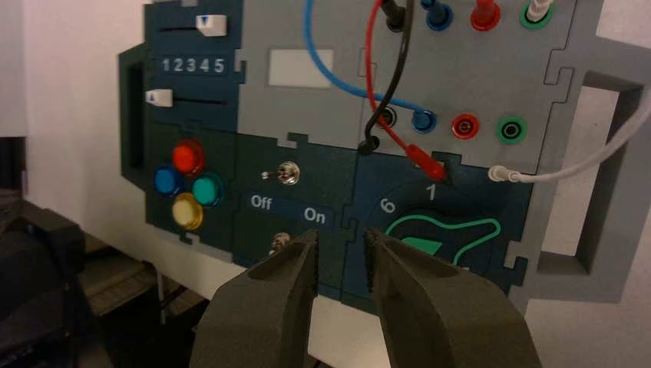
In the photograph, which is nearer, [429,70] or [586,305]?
[429,70]

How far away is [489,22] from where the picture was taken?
163 millimetres

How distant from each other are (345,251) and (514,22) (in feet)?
0.532

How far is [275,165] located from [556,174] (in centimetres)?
17.0

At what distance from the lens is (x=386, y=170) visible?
20.1cm

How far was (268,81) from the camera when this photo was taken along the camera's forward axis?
0.757 ft

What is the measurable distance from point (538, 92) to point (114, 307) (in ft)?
6.302

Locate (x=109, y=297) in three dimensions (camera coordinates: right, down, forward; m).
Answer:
(-1.055, 0.558, 1.600)

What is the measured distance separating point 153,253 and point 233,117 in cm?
30.2

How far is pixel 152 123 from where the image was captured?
0.289m

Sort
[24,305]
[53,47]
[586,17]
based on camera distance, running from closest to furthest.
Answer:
1. [586,17]
2. [24,305]
3. [53,47]

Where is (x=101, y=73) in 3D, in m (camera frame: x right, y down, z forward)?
(-0.311, -0.156, 0.455)

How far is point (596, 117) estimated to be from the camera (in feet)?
0.722

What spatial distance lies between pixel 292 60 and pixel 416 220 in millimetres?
133

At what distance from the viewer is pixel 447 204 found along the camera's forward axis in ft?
0.617

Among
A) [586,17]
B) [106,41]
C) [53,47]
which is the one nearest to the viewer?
[586,17]

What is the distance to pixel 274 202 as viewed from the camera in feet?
0.795

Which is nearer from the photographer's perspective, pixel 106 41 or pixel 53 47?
pixel 106 41

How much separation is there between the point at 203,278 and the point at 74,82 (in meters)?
0.364

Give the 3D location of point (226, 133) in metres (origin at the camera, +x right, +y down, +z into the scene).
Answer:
(-0.075, -0.040, 0.254)

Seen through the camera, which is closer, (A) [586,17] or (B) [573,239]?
(A) [586,17]

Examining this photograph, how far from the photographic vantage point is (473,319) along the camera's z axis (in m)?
0.059

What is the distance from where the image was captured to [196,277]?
418 mm
